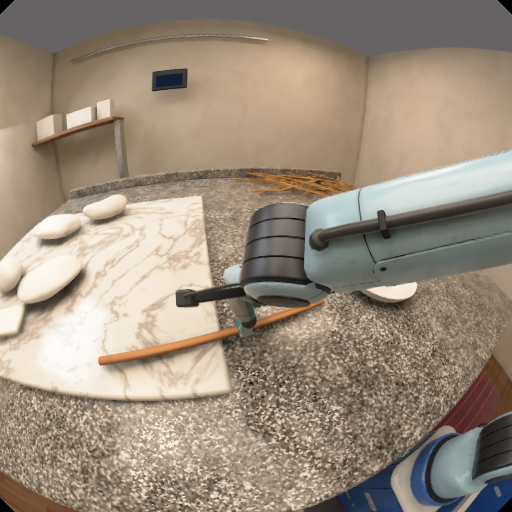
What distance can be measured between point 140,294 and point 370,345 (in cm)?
59.0

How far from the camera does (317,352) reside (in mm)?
411

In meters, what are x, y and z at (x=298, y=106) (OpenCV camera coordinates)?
(0.499, -1.757, 2.031)

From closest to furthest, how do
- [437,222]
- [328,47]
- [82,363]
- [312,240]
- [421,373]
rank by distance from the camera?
[437,222] < [312,240] < [82,363] < [421,373] < [328,47]

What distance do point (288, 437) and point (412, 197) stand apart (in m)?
0.377

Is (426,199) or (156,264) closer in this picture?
(426,199)

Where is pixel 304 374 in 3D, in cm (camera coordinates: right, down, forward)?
(9.6, 23.4, 36.7)

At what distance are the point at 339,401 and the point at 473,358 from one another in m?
0.467

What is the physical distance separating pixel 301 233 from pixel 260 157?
2.435 meters

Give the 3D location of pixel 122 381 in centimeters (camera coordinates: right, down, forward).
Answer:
(-25.4, 23.9, 29.8)

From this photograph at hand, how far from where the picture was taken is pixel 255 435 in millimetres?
264

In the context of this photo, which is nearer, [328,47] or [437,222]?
[437,222]

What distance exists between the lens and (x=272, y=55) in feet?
5.269

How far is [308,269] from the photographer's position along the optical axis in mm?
133

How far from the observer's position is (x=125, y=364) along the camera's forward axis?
13.01 inches

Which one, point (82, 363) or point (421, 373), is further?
point (421, 373)

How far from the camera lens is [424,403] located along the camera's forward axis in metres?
0.270

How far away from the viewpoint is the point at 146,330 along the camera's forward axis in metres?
0.409

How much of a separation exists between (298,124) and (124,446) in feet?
9.251

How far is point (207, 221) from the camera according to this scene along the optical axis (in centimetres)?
92.1

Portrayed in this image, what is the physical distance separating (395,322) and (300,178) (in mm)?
1391

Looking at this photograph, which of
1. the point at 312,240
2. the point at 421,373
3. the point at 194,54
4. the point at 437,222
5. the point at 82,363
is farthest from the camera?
the point at 194,54

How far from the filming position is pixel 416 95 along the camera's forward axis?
134.9 centimetres
